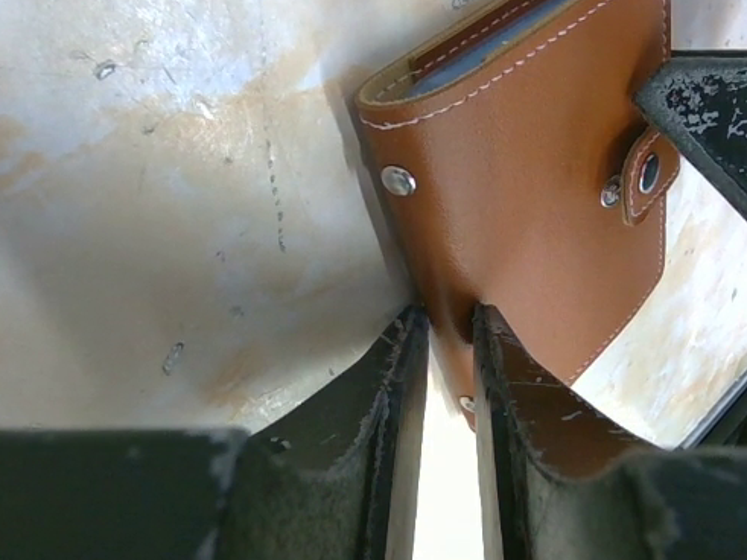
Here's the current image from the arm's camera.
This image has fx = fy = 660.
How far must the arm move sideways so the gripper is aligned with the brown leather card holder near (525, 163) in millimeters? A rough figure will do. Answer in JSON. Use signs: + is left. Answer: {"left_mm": -17}
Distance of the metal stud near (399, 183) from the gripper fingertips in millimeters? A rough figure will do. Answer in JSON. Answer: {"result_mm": 42}
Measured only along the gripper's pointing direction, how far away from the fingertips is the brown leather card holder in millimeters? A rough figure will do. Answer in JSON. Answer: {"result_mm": 16}
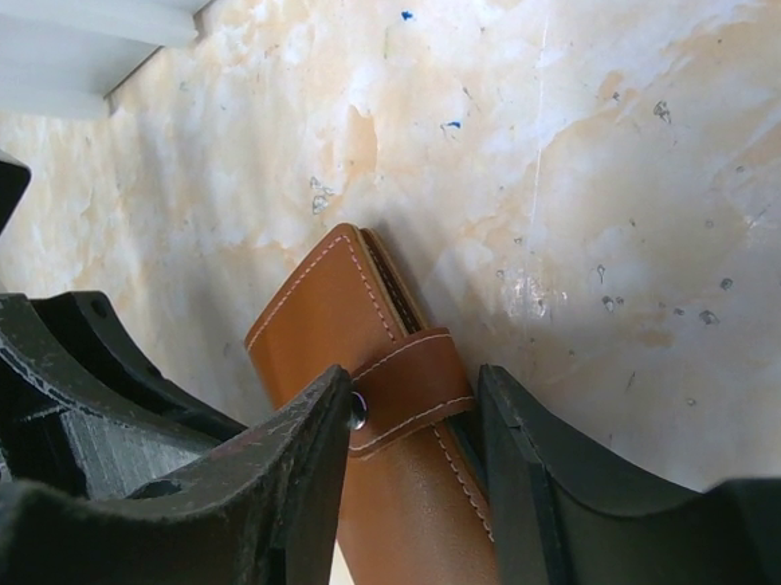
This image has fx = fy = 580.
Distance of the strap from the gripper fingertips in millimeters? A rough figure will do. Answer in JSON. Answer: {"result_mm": 6}
